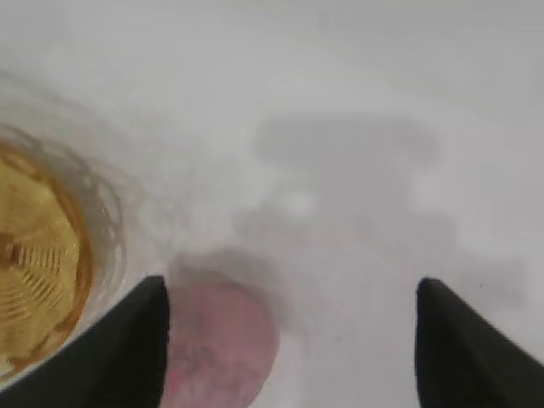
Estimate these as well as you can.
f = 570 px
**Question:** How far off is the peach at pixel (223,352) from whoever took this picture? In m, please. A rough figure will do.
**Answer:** It's 0.23 m away.

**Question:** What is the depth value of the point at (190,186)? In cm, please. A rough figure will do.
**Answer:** The depth is 28 cm.

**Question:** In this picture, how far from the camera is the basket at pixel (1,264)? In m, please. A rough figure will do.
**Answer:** 0.28 m from the camera.

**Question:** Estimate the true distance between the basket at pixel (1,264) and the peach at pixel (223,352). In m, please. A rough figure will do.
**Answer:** About 0.12 m.

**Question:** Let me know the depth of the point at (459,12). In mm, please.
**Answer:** 262 mm from the camera.

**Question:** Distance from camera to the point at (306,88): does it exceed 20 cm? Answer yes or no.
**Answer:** yes

